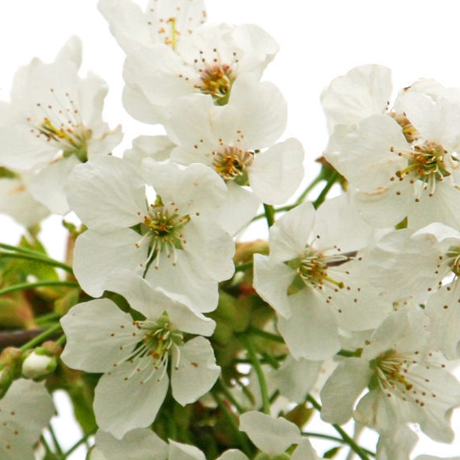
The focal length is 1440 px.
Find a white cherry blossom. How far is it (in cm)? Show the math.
Position in the image: (43, 124)
Edge pixels: (5, 167), (89, 75)
Apparent size = sqrt((89 - 5)**2 + (167 - 75)**2) = 125 px
Actual size ~ 2.3 cm
Distance from the camera = focal length * actual size / apparent size = 1440 * 2.3 / 125 = 26.5 cm
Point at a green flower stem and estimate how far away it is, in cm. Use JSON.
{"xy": [10, 291], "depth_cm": 25.2}
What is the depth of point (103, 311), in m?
0.229
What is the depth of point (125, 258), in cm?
23.1
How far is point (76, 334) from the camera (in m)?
0.228
